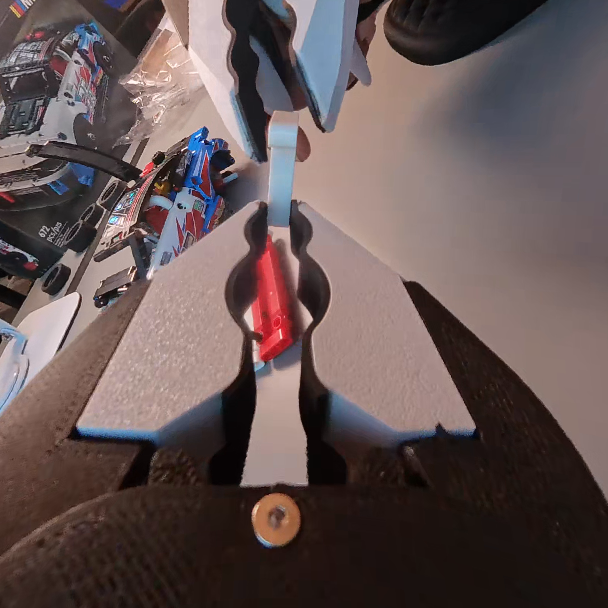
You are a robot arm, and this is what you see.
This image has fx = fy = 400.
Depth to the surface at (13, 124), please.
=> The surface at (13, 124) appears at a camera distance of 0.513 meters.
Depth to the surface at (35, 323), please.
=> The surface at (35, 323) appears at a camera distance of 0.494 meters.
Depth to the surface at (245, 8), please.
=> The surface at (245, 8) appears at a camera distance of 0.149 meters.
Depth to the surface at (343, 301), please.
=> The surface at (343, 301) appears at a camera distance of 0.092 meters.
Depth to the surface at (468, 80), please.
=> The surface at (468, 80) appears at a camera distance of 0.241 meters.
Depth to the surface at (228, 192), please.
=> The surface at (228, 192) appears at a camera distance of 0.361 meters.
